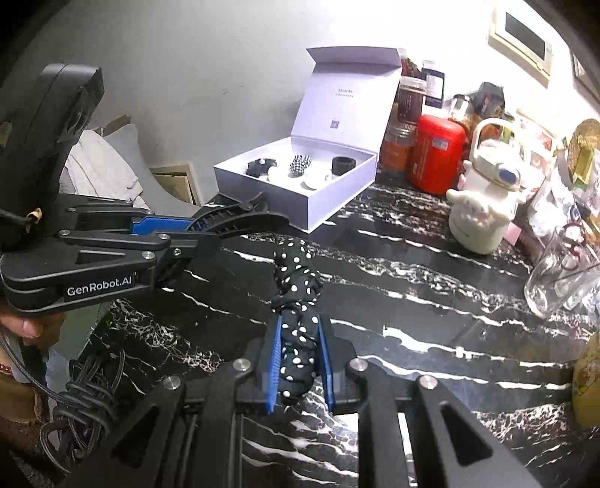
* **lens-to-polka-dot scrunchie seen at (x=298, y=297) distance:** 11.5 cm
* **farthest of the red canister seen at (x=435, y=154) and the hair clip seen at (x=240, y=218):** the red canister
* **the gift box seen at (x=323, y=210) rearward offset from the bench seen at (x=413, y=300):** 9.5 cm
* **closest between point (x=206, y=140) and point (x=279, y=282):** point (x=279, y=282)
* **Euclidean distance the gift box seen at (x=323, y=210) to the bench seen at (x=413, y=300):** 17.5 cm
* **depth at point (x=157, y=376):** 17.6 cm
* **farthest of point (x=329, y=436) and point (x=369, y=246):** point (x=369, y=246)
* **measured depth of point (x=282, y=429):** 14.8 cm
